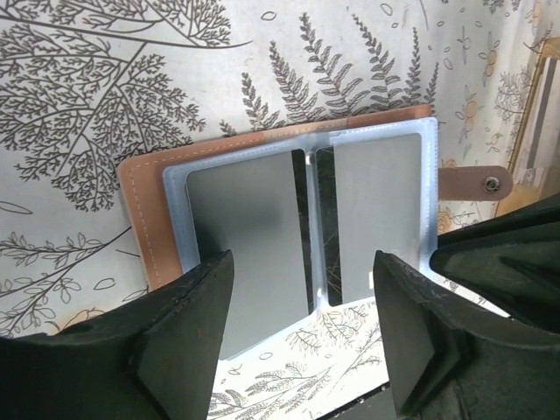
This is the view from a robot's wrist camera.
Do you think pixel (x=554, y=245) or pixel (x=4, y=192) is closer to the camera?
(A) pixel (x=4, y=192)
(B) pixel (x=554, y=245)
A
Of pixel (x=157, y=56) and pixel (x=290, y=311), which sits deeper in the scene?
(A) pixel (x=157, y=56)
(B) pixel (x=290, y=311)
B
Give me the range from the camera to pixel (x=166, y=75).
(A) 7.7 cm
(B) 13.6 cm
B
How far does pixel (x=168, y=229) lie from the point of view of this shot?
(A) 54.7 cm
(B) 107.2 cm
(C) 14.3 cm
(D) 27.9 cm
C
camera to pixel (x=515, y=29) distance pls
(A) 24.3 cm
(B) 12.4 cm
A
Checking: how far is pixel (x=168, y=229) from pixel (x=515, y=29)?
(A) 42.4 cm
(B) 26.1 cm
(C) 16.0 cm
B
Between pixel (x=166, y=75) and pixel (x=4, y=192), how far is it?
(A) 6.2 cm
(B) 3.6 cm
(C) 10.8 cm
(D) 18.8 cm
A
